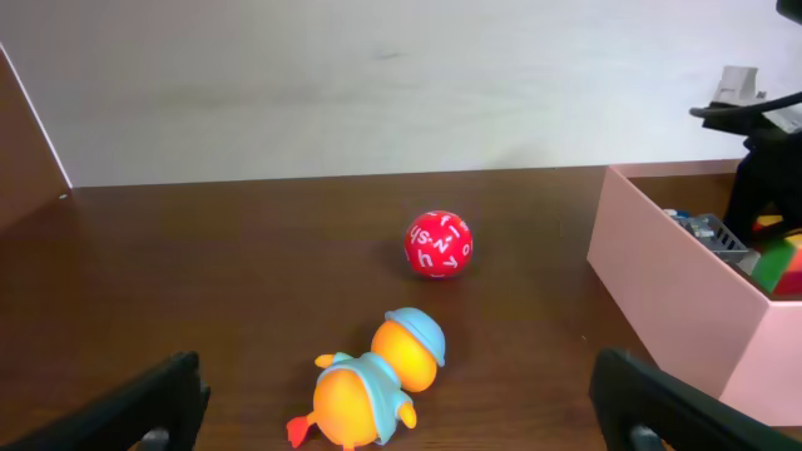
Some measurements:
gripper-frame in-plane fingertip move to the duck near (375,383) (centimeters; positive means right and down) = [-2, 12]
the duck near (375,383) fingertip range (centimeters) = 17
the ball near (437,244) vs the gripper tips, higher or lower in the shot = higher
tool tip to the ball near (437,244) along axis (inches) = 10
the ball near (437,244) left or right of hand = right
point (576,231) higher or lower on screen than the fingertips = higher
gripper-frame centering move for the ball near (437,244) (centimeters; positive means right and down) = [3, 11]
